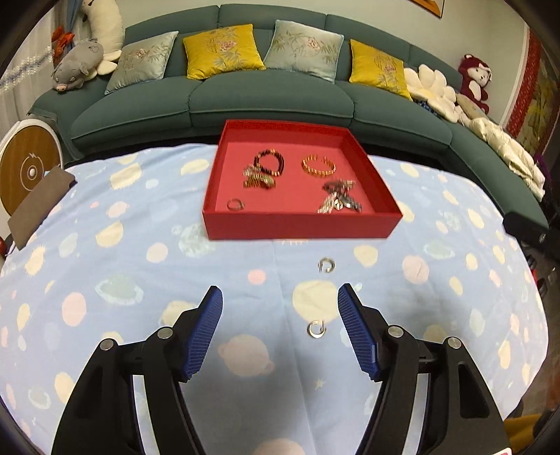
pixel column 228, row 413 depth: 13.9 centimetres
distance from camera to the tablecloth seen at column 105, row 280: 19.5 centimetres
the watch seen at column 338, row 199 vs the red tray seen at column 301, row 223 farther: The watch
